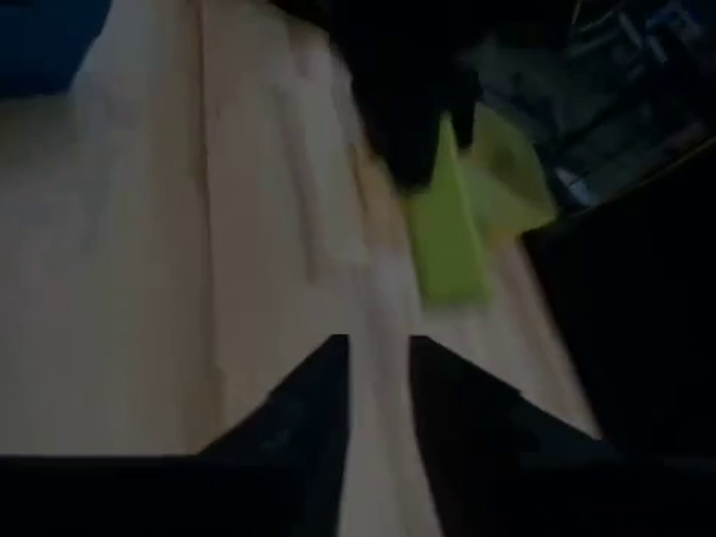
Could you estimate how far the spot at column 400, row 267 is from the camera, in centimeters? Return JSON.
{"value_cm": 41.0}

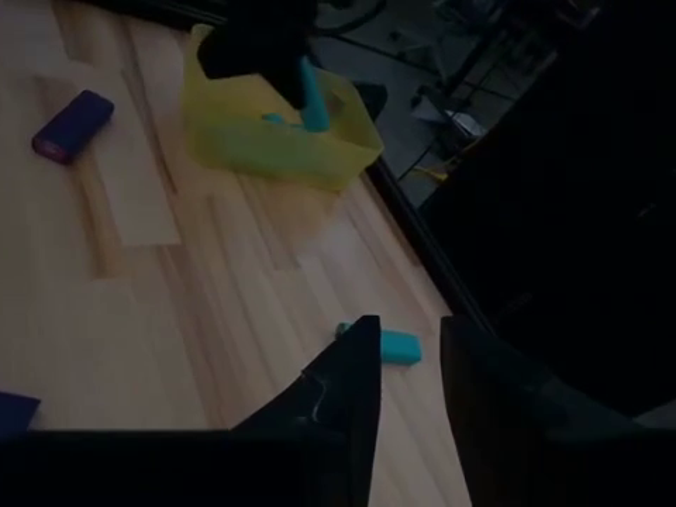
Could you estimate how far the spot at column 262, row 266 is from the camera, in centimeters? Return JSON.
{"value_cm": 37.6}

